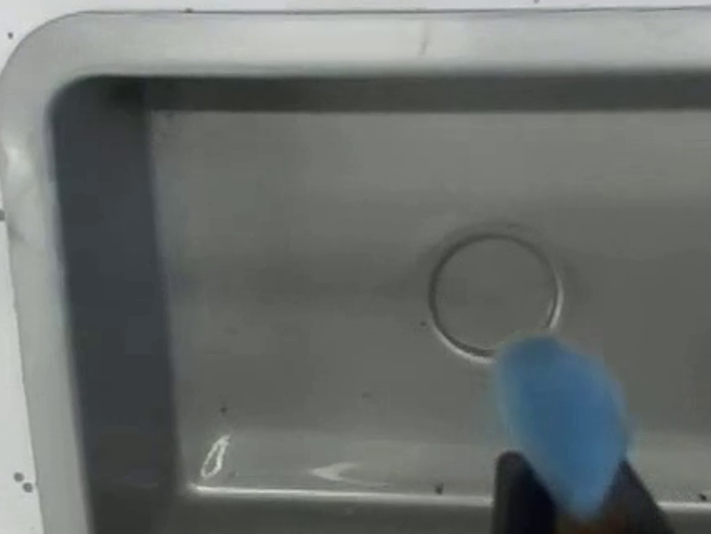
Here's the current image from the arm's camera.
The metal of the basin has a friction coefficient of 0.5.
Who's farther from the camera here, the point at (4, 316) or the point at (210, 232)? The point at (210, 232).
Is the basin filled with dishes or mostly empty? Mostly empty.
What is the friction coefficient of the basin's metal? 0.5
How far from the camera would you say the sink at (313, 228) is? 37 cm.
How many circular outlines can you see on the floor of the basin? One.
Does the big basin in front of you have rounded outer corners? Yes, it does.
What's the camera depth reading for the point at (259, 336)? 38 cm.
